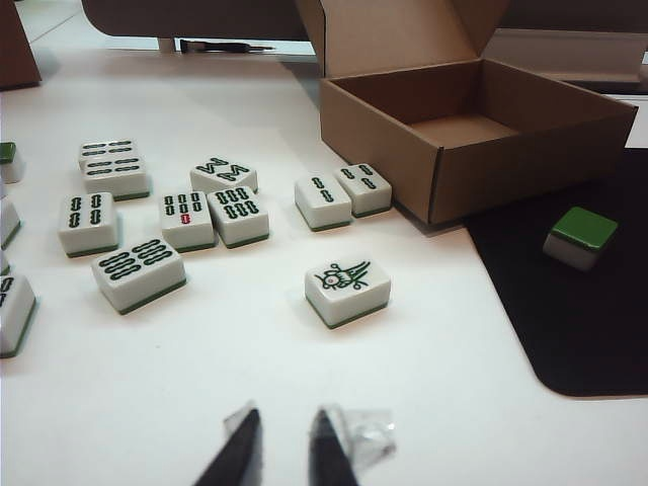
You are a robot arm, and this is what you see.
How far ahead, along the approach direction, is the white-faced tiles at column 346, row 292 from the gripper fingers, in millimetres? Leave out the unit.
150
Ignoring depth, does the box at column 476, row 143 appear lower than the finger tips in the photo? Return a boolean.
False
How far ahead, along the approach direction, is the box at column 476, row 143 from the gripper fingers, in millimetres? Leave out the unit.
237
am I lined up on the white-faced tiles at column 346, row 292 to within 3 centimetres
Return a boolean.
False
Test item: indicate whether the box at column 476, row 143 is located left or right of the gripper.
right
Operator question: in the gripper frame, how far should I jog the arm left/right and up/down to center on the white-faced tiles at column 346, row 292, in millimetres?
right by 16, down by 71
